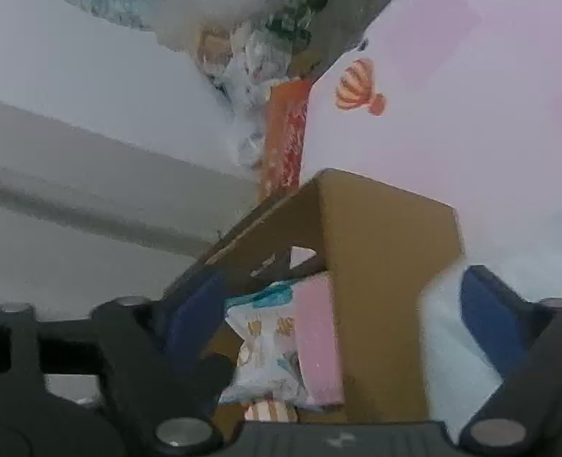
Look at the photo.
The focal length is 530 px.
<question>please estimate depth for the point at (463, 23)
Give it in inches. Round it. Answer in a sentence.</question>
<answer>The point at (463, 23) sits 17 in from the camera.</answer>
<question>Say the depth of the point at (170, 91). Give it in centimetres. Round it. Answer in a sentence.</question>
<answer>The estimated depth of the point at (170, 91) from the camera is 202 cm.</answer>
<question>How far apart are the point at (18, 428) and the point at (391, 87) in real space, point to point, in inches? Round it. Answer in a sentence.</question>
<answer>The distance separating the point at (18, 428) and the point at (391, 87) is roughly 20 in.</answer>
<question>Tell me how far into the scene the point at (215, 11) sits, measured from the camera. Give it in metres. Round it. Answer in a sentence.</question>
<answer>The camera sees the point at (215, 11) at a depth of 2.02 m.</answer>
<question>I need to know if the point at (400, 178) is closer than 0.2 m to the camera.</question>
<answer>No.</answer>
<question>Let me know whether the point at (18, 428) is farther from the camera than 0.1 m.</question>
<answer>No.</answer>
